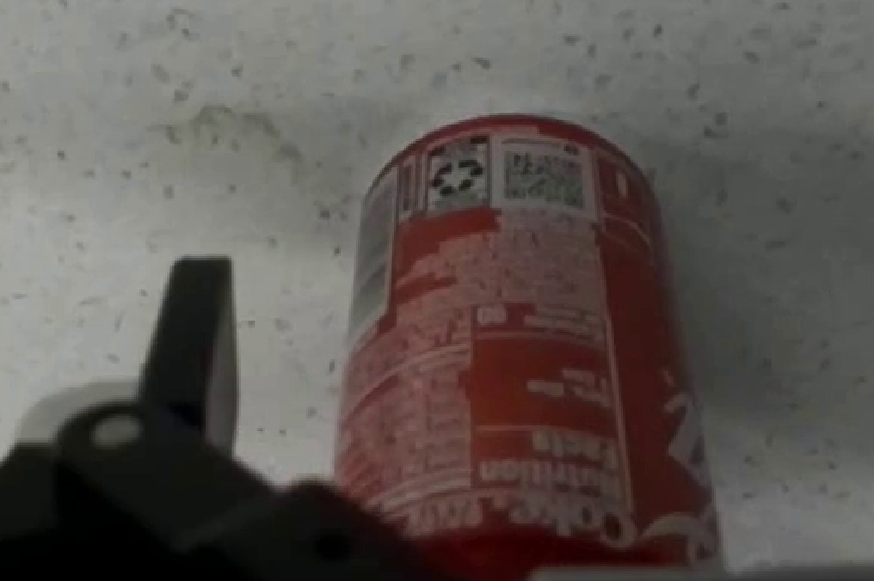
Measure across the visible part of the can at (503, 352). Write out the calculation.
Physical size ≈ 5.2 cm
Edge pixels: (344, 374), (677, 329)
Size in the image = √((677 − 344)² + (374 − 329)²) = 336 px
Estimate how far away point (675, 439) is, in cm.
17.7
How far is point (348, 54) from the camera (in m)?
0.23
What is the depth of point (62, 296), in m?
0.27
